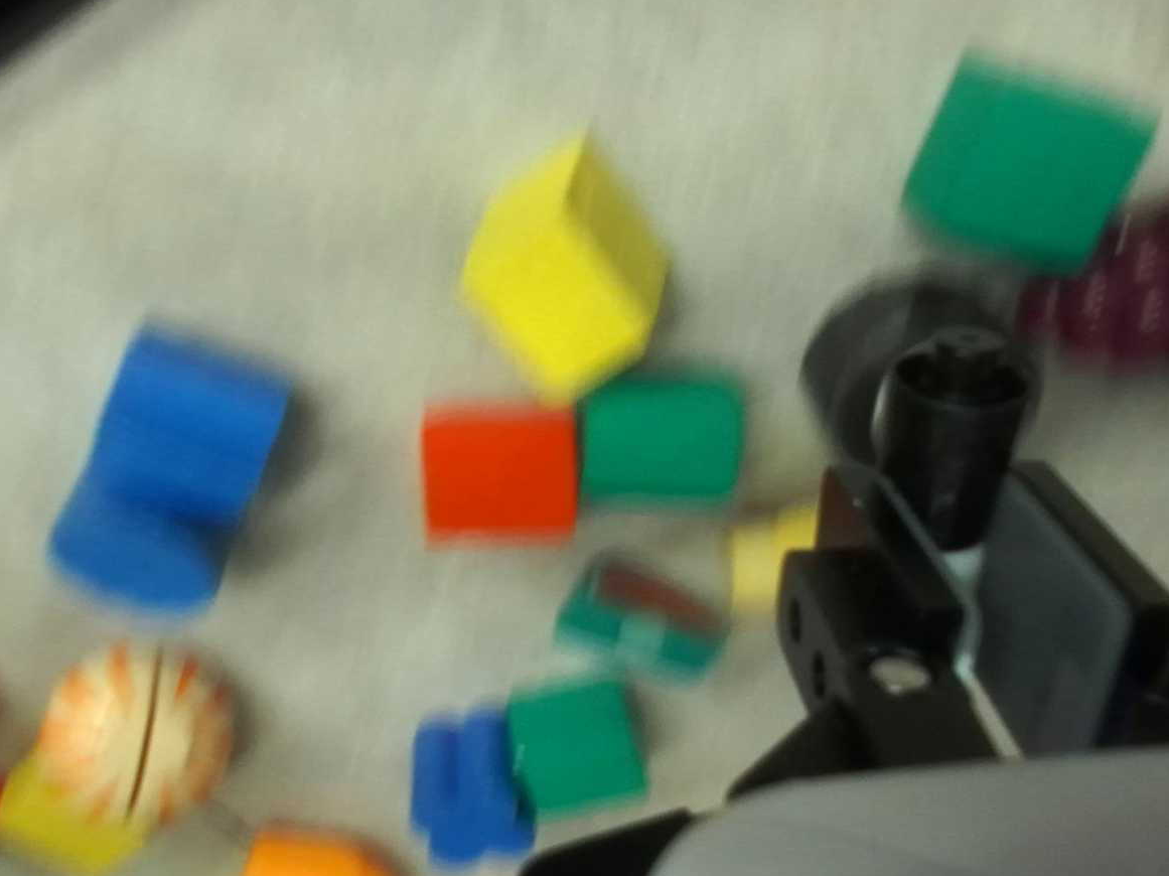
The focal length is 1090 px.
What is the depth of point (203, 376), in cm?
26.2
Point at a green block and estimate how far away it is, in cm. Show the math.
Location: (1030, 160)
Edge pixels: (928, 130), (1117, 209)
Apparent size = √((1117 − 928)² + (209 − 130)²) = 205 px
Physical size ≈ 4.6 cm
Depth = focal length × physical size ÷ apparent size = 1090 × 4.6 ÷ 205 = 24.5 cm
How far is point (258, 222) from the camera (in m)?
0.262
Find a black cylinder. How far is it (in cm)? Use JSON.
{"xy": [961, 453], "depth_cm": 14.7}
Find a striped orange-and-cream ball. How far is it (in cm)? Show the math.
Location: (136, 734)
Edge pixels: (43, 722), (231, 744)
Apparent size = √((231 − 43)² + (744 − 722)²) = 189 px
Physical size ≈ 5.3 cm
Depth = focal length × physical size ÷ apparent size = 1090 × 5.3 ÷ 189 = 30.6 cm
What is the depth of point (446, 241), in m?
0.268
